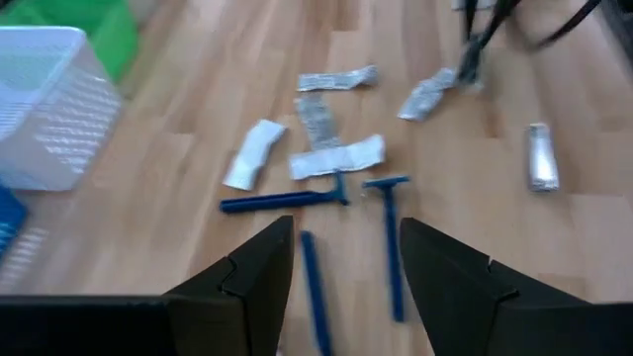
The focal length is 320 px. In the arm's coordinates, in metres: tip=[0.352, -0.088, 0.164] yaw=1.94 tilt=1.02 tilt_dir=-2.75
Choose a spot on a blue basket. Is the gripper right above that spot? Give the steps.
Blue basket: at (16, 217)
Spot straight below the gripper: (339, 336)
Offset right in the image ≈ -0.293 m
Offset up in the image ≈ 0.101 m
Image right, in the arm's axes = (cos(yaw), sin(yaw)) = (cos(1.94), sin(1.94)) = (-0.361, 0.933)
Image up, in the arm's axes = (-sin(yaw), cos(yaw)) = (-0.933, -0.361)
Move = offset right × image right + offset up × image up = -0.293 × (-0.361, 0.933) + 0.101 × (-0.933, -0.361) = (0.012, -0.310) m
New position = tip + move = (0.352, -0.088) + (0.012, -0.310) = (0.364, -0.398) m
Distance to move = √(0.012² + (-0.310)²) = 0.310 m
Lined up (within 0.02 m)? 0.310 ≥ 0.02, so no
